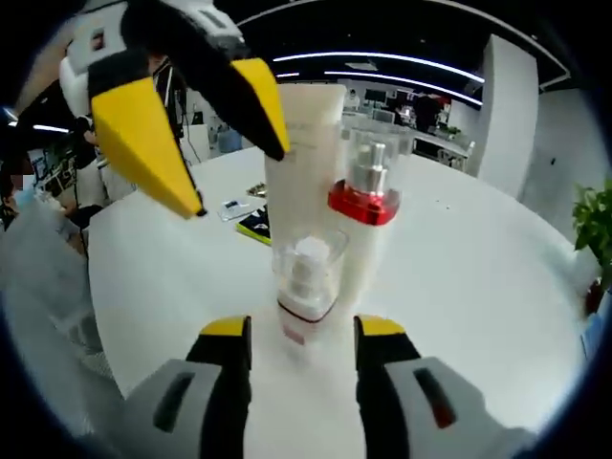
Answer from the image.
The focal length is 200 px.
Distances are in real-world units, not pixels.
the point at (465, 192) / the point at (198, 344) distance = 0.726 meters
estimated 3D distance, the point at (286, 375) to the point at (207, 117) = 4.661 meters
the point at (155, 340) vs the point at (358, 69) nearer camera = the point at (155, 340)
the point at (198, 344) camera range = 0.065 meters
